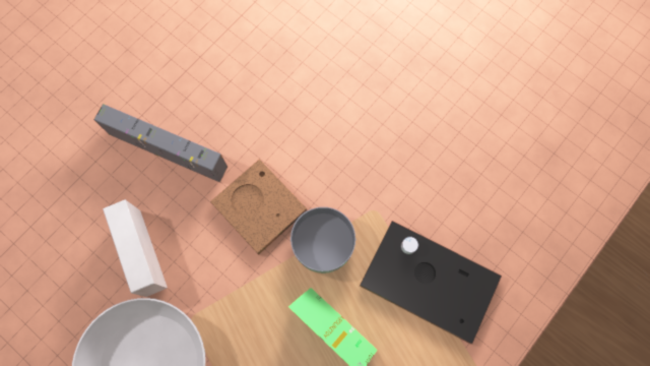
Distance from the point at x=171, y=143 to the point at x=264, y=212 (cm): 13 cm
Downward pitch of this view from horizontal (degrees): 74°
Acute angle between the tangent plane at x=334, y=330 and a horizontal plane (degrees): 53°
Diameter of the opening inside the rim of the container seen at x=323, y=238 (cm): 7 cm
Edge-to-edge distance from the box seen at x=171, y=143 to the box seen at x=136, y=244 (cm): 7 cm
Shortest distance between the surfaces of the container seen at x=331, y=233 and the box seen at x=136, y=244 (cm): 14 cm
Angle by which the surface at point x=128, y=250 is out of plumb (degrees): 90°
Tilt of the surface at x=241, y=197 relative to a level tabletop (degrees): 0°
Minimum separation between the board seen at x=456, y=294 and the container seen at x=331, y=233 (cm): 2 cm
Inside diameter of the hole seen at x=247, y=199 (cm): 4 cm
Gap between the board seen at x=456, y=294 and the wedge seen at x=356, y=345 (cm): 4 cm
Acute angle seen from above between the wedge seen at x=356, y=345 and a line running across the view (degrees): 43°
